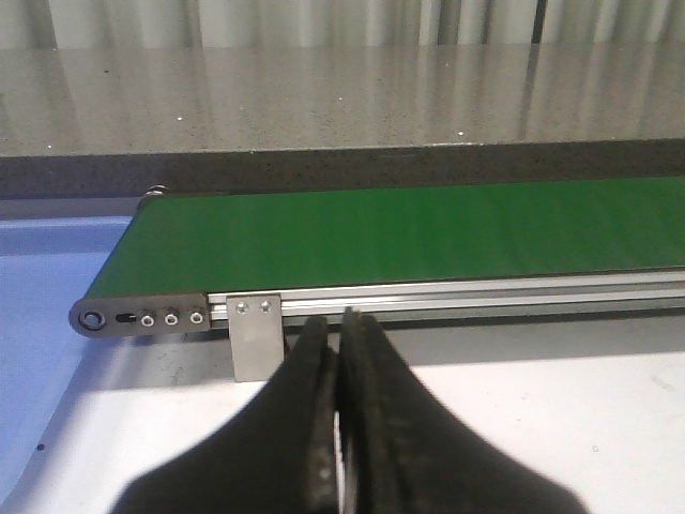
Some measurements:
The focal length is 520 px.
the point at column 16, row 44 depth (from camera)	1027 millimetres.
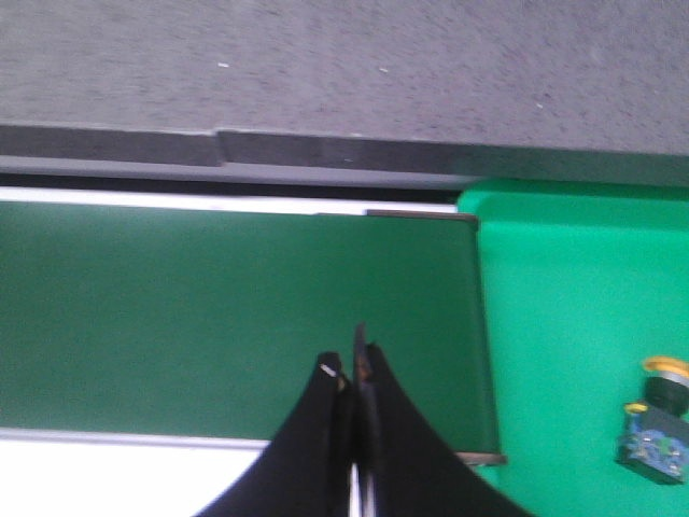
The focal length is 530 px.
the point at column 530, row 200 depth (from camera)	424 millimetres.
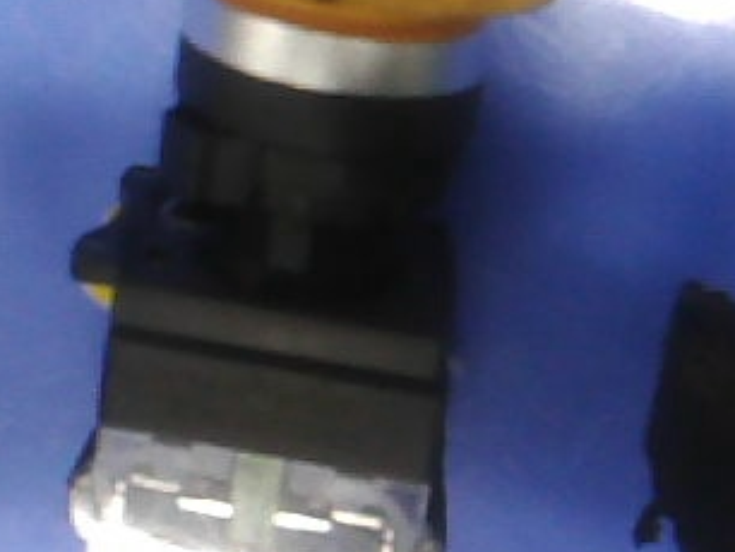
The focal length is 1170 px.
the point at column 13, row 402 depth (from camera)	151 millimetres.
